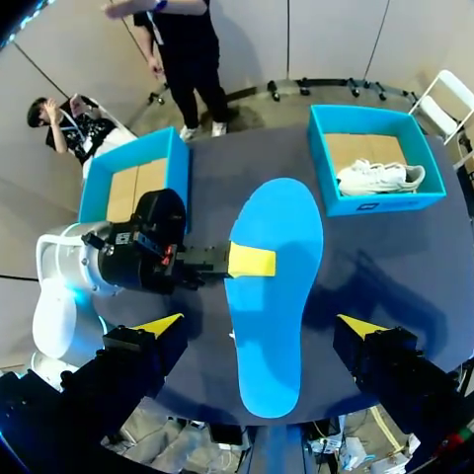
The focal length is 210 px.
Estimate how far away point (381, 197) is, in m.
0.43
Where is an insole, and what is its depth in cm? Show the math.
Position in the image: (278, 221)
Endpoints: (226, 292), (305, 301)
Span in pixels = √((305 − 226)² + (301 − 292)²) = 80 px
Physical span ≈ 6.9 cm
Depth = focal length × physical span / span in pixels = 210 × 6.9 / 80 = 18.1 cm
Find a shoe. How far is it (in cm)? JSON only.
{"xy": [363, 178], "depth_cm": 50.2}
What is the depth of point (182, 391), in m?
0.51
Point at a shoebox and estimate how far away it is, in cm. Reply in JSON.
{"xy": [366, 123], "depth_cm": 54.8}
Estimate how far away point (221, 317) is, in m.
0.55
